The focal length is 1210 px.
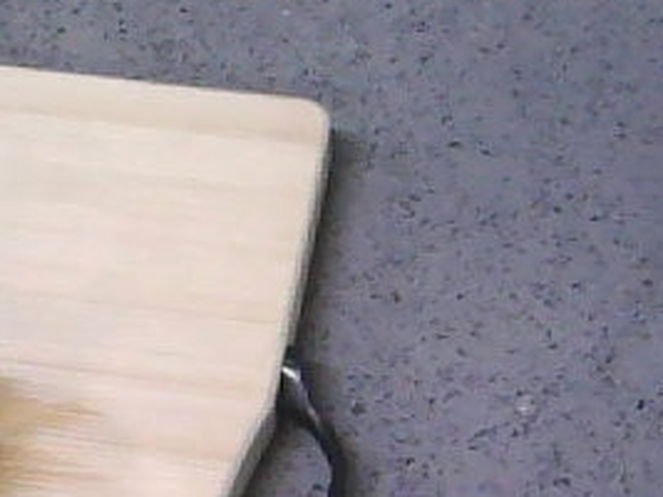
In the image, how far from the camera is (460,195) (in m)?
0.358

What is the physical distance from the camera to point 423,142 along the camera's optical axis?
1.214 ft

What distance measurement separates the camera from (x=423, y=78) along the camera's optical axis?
15.19 inches

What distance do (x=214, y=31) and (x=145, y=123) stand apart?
60mm

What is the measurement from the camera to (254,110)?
353 millimetres

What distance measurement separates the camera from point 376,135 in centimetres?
37.2

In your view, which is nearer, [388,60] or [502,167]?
[502,167]

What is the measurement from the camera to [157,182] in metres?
0.338

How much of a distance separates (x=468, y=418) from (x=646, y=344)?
2.13 inches

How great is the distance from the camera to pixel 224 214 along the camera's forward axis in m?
0.331

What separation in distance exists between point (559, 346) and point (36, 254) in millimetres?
142

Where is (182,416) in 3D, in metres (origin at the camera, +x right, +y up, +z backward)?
(-0.036, -0.041, -0.295)

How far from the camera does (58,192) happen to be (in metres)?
0.336

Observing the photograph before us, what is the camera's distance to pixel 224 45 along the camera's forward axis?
15.54 inches

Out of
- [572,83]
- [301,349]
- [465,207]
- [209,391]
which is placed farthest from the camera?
[572,83]

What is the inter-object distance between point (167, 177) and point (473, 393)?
0.103 metres

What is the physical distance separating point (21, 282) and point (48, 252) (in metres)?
0.011

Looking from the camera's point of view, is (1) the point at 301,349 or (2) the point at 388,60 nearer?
(1) the point at 301,349

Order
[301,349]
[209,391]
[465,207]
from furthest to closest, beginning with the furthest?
1. [465,207]
2. [301,349]
3. [209,391]

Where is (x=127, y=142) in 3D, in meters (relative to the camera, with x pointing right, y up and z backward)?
(-0.058, 0.030, -0.347)

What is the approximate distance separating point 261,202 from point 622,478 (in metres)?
0.120

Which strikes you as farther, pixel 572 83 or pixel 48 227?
pixel 572 83

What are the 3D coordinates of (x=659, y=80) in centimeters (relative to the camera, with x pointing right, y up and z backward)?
(10.2, 5.2, -38.3)
